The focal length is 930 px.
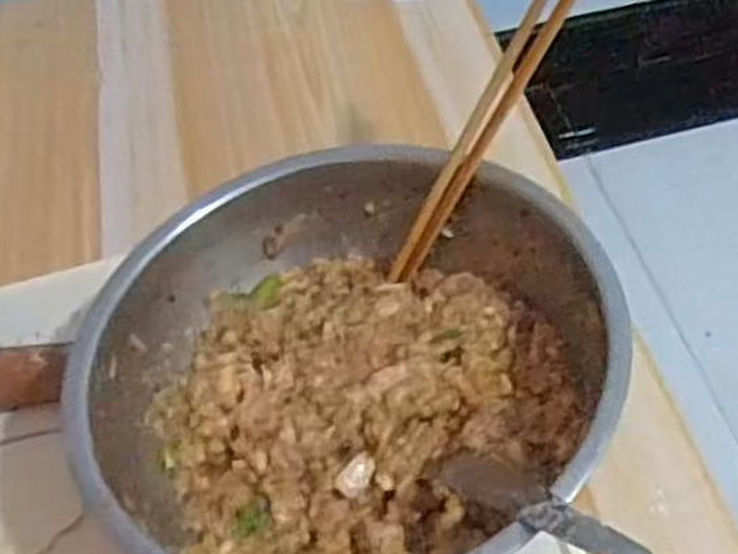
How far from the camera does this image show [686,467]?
0.42m

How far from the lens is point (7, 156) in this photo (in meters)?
0.64

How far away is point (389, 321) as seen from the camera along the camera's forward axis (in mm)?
457

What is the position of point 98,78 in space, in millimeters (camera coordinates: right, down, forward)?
(-184, -139, 677)

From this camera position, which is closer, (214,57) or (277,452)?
(277,452)

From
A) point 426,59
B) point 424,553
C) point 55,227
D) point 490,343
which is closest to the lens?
point 424,553

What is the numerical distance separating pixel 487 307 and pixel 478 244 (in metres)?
0.05

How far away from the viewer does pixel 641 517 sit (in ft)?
1.35

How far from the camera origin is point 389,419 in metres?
0.43

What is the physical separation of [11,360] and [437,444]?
0.21 m

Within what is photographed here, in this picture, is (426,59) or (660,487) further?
(426,59)

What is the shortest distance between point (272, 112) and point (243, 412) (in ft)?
0.82

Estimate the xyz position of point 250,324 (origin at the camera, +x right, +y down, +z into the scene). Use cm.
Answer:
(-5.8, 2.3, 48.1)

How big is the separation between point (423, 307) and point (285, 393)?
0.08m

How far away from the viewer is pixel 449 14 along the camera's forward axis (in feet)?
2.25

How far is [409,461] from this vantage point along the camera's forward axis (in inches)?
16.93

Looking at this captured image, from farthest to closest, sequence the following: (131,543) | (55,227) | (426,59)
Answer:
(426,59)
(55,227)
(131,543)

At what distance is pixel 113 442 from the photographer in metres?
0.43

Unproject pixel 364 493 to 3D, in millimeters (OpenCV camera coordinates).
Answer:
(0, 96, 424)

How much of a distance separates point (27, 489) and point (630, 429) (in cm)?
28.3

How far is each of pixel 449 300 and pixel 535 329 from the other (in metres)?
0.04

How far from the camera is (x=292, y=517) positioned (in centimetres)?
42.4

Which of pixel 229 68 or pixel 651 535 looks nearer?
pixel 651 535
